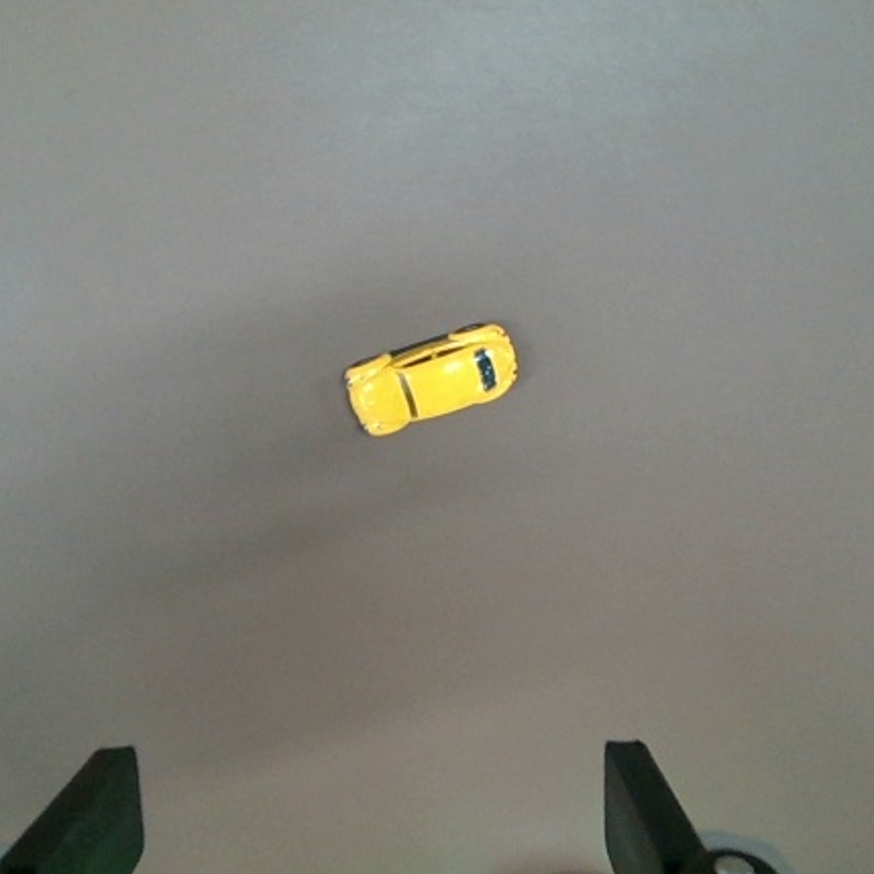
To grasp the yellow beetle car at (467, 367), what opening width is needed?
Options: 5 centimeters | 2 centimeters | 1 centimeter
5 centimeters
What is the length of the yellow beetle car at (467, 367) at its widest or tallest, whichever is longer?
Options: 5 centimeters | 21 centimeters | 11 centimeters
11 centimeters
